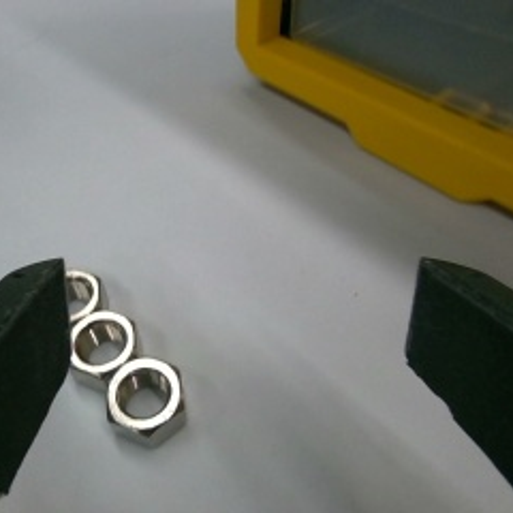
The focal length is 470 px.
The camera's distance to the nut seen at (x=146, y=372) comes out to 132 mm.
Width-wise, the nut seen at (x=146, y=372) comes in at 21 mm.
